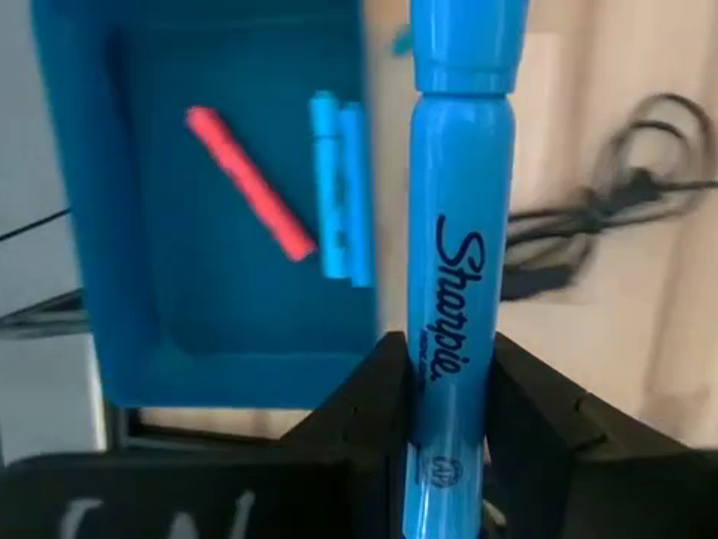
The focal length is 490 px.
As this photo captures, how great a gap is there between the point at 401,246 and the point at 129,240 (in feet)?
0.626

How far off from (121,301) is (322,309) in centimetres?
13.7

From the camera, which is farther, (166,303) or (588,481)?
(166,303)

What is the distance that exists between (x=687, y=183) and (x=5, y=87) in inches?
59.11

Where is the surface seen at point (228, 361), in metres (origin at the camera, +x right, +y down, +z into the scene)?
(-0.099, 0.070, 0.380)

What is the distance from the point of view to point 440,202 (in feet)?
0.244

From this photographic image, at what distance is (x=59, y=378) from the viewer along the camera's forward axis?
1.504 m

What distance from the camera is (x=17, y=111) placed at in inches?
50.31

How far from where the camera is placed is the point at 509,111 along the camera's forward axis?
71 mm

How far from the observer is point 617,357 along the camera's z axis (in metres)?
0.331

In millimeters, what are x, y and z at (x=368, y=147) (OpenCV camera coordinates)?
(7, -82, 326)

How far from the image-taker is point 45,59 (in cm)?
28.5

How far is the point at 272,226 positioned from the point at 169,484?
1.007 ft

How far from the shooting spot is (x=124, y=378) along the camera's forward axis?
343 mm

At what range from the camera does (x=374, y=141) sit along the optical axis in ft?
1.079

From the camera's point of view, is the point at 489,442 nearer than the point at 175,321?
Yes

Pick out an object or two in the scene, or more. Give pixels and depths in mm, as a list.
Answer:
- blue marker [458,225]: 75 mm

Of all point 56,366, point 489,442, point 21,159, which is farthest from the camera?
point 56,366
